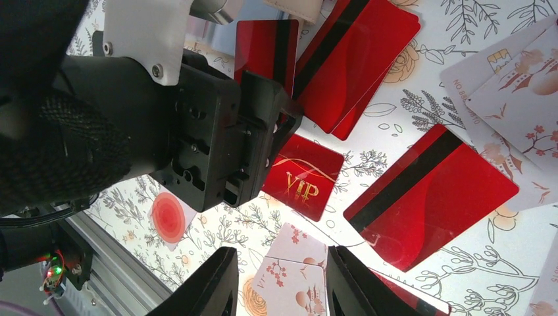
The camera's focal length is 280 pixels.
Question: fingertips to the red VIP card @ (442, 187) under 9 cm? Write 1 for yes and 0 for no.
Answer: 0

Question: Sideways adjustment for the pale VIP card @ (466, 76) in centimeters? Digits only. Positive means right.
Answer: +9.8

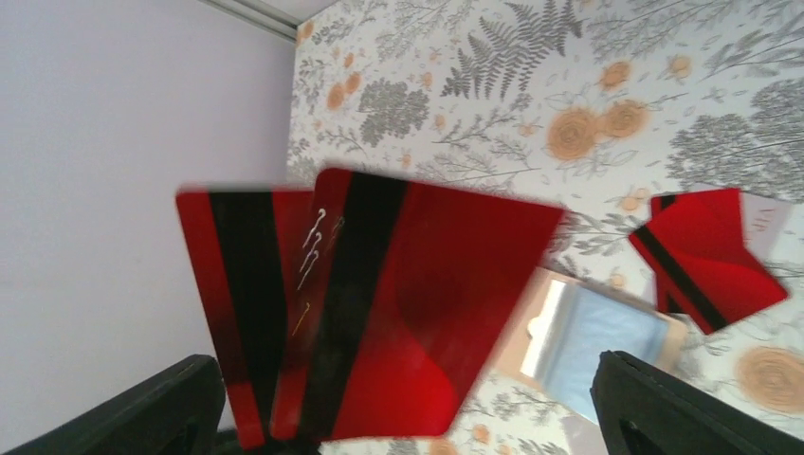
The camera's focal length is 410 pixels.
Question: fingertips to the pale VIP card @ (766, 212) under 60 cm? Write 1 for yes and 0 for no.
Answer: 1

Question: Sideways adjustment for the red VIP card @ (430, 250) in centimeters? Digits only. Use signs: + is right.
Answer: +0.4

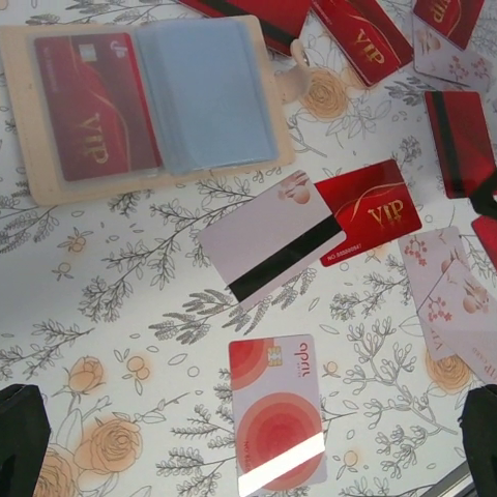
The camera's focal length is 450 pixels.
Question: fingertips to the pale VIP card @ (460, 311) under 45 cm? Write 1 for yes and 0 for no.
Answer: 1

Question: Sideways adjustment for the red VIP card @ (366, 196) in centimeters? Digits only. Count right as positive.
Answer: +7.6

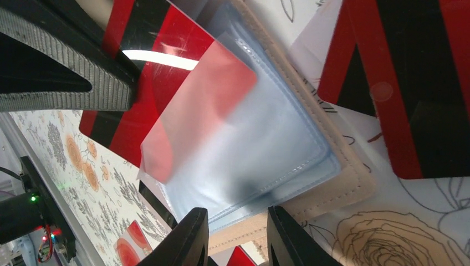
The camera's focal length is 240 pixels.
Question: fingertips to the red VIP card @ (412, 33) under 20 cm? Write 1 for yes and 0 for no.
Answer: 1

